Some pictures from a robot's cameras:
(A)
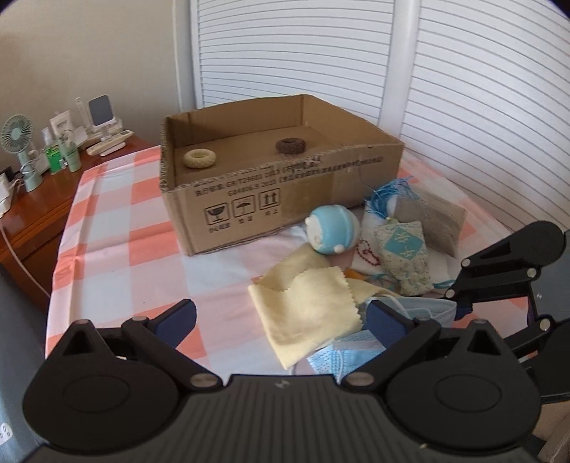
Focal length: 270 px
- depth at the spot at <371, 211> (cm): 27.4
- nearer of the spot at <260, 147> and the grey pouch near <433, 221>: grey pouch near <433, 221>
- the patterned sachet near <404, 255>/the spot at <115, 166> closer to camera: patterned sachet near <404, 255>
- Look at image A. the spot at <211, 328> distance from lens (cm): 19.5
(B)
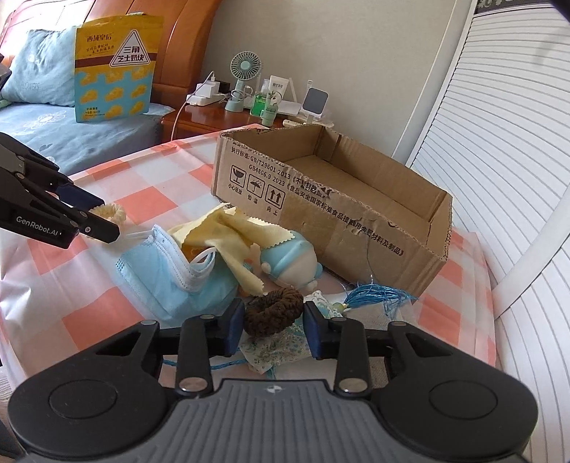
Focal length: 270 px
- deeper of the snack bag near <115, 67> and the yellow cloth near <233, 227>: snack bag
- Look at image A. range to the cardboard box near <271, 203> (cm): 24.0
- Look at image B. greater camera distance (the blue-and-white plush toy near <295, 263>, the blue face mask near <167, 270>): blue-and-white plush toy
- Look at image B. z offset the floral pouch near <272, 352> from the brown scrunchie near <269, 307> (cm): 2.3
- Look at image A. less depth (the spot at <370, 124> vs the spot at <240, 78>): spot at <370, 124>
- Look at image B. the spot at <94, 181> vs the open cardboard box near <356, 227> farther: spot at <94, 181>
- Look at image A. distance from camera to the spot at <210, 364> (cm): 17.3
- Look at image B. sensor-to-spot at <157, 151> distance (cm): 35.9
